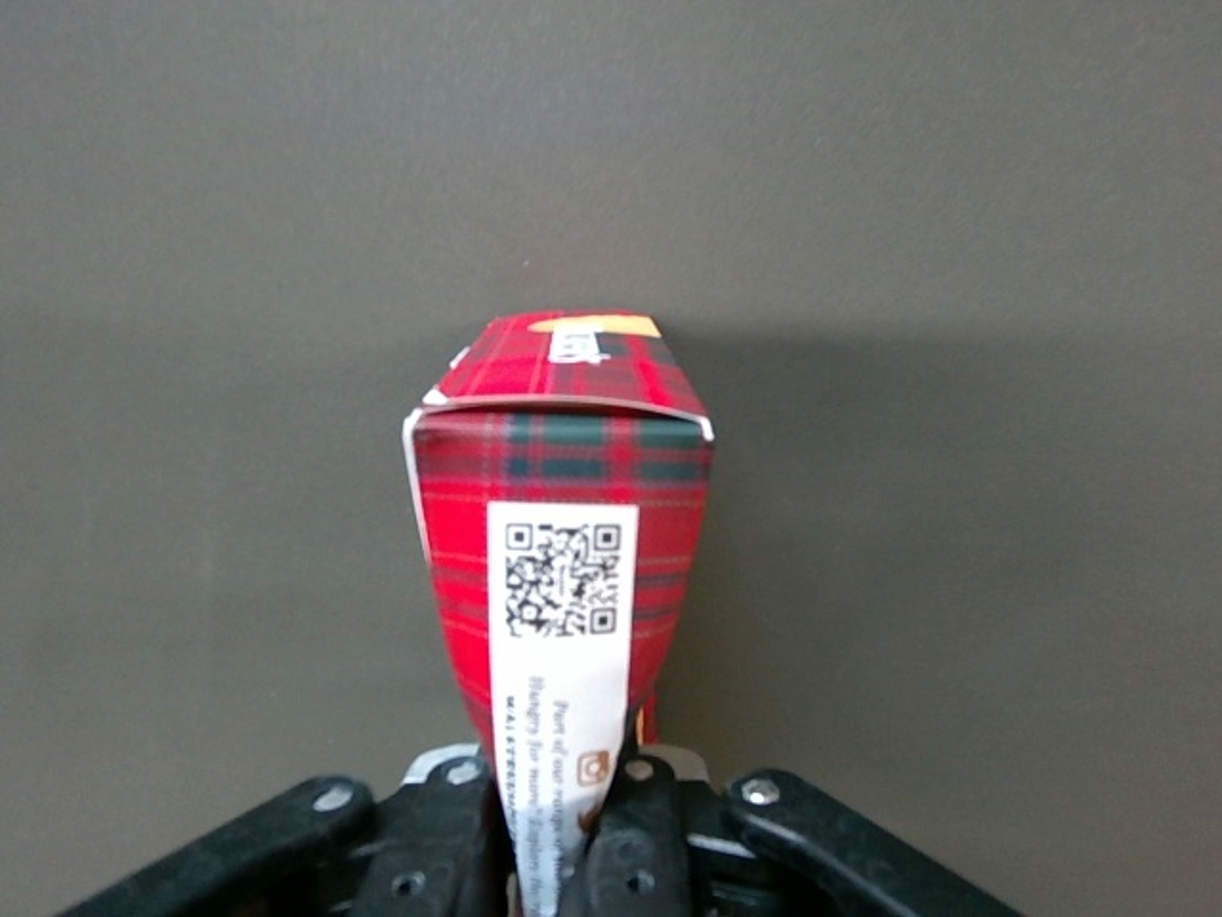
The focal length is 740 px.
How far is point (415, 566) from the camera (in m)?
0.219
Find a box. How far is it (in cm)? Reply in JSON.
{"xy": [558, 449], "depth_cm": 9.2}
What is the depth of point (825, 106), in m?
0.176
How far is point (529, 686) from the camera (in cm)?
9.9
